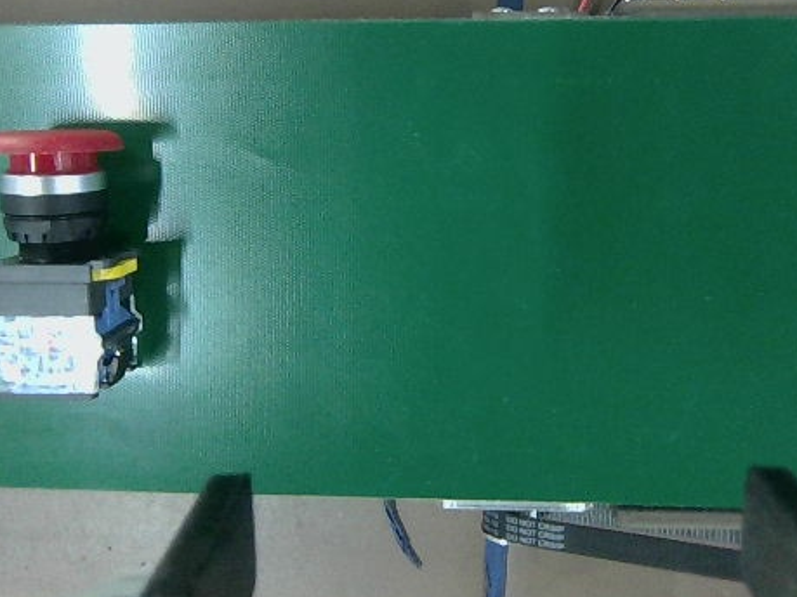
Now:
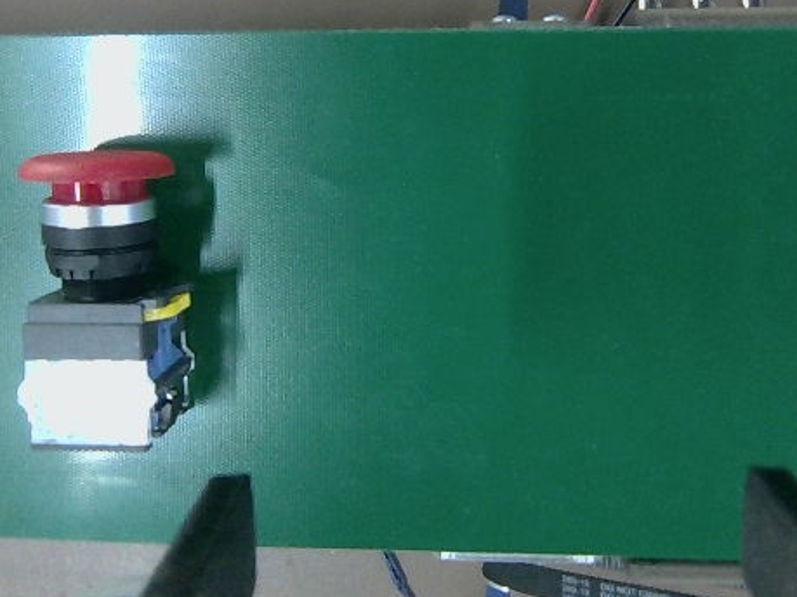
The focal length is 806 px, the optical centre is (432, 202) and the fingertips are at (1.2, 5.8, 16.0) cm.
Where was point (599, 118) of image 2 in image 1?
[585, 100]
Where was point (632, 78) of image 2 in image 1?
[617, 63]
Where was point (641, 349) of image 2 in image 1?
[623, 318]
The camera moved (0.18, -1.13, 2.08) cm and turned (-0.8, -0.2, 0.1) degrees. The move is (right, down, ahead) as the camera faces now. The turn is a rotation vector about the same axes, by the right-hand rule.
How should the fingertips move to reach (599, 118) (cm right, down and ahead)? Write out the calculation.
In image 1: (585, 100)
Lens distortion: small
Corrected for the turn = (585, 100) rotated by (0.8, 0.2, -0.1) degrees = (588, 88)
Shift in y = 88 - 118 = -30 px
Pixels from centre = 88 - 202 = -114 px
Depth = (focal length * move down - pixels from centre * move ahead) / shift = (806 * (-1.13) - (-114) * 2.08) / (-30) = (-910.78 - (-237.12)) / (-30) = -673.66 / (-30) = 22.5 cm
Right of the camera = (x - centre x) * depth / focal length = (599 - 432) * 22.5 / 806 = 4.7 cm
Down from the camera = (y - centre y) * depth / focal length = (118 - 202) * 22.5 / 806 = -2.3 cm
From the fingertips = (right, down, depth) - fingertips = (4.7, -2.3, 22.5) - (1.2, 5.8, 16.0) = (3.5, -8.1, 6.5) cm
Between the fingers? no
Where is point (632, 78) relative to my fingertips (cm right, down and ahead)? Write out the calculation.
In image 1: (617, 63)
Lens distortion: small
Corrected for the turn = (617, 63) rotated by (0.8, 0.2, -0.1) degrees = (620, 51)
Shift in y = 51 - 78 = -27 px
Pixels from centre = 51 - 202 = -151 px
Depth = (focal length * move down - pixels from centre * move ahead) / shift = (806 * (-1.13) - (-151) * 2.08) / (-27) = (-910.78 - (-314.08)) / (-27) = -596.7 / (-27) = 22.1 cm
Right of the camera = (x - centre x) * depth / focal length = (632 - 432) * 22.1 / 806 = 5.5 cm
Down from the camera = (y - centre y) * depth / focal length = (78 - 202) * 22.1 / 806 = -3.4 cm
From the fingertips = (right, down, depth) - fingertips = (5.5, -3.4, 22.1) - (1.2, 5.8, 16.0) = (4.3, -9.2, 6.1) cm
Between the fingers? no
